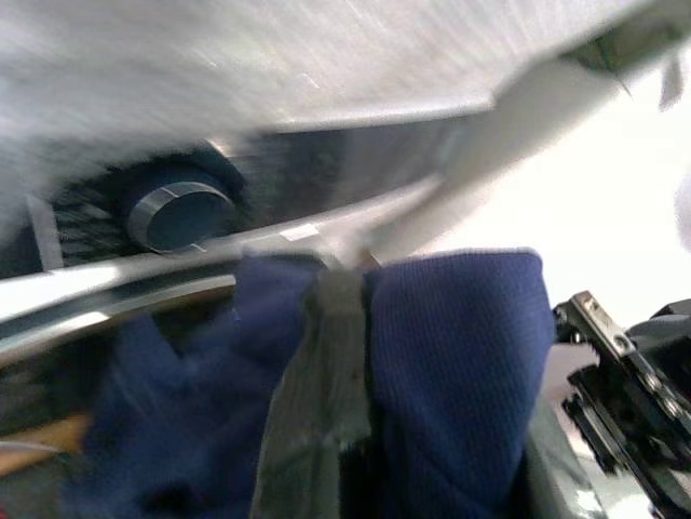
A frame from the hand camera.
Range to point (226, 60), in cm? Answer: around 14.2 centimetres
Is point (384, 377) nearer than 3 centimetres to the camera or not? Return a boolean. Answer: false
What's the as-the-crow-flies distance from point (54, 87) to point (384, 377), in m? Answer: around 0.120 metres
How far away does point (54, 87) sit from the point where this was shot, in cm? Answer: around 11.9 centimetres
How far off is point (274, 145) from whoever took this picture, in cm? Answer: around 23.6 centimetres
